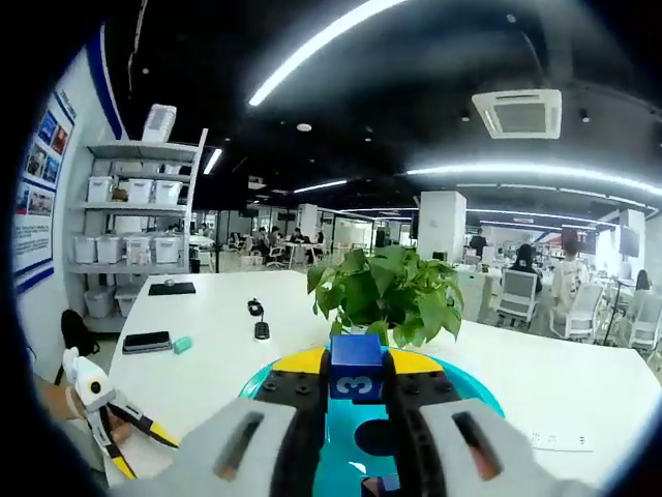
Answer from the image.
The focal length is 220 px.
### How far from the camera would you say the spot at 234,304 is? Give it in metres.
Approximately 0.812 m

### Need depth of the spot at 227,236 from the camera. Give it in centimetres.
Approximately 552.0 cm

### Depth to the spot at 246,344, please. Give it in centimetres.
Approximately 52.6 cm

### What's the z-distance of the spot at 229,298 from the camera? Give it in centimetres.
Approximately 88.4 cm

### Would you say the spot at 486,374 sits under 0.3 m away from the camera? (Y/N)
N

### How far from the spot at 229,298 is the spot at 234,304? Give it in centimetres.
Approximately 10.1 cm

